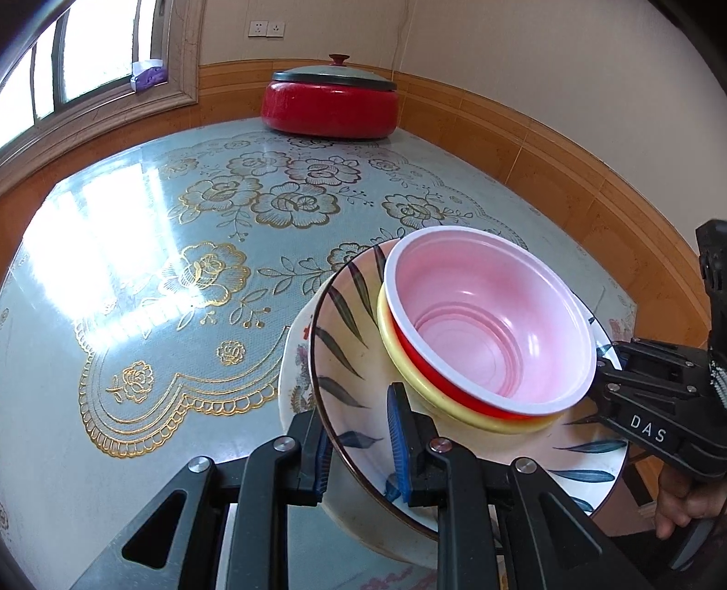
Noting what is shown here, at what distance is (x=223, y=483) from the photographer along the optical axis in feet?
0.19

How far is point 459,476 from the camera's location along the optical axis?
0.198 feet

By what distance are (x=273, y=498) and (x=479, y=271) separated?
0.16m

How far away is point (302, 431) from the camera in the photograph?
0.08m

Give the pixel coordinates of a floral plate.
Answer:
(295, 381)

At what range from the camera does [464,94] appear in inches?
43.34

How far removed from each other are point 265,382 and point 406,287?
0.11m

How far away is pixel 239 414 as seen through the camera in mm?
153

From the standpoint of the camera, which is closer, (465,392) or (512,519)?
(512,519)

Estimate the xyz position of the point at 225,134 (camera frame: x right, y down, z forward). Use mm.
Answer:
(-316, -379, 518)

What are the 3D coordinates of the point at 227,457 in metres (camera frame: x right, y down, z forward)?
(-0.082, 0.095, 0.132)

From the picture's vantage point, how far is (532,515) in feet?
0.14

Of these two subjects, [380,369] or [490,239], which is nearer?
[380,369]

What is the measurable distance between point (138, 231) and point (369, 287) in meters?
0.30

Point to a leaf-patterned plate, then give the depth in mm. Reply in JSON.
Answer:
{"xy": [346, 326], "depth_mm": 129}

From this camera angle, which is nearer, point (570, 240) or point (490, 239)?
point (490, 239)

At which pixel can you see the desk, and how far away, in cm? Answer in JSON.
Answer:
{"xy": [158, 271], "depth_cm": 21.7}

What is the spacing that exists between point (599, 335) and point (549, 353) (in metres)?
0.05

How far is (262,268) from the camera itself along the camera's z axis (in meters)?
0.24

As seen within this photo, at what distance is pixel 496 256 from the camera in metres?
0.16
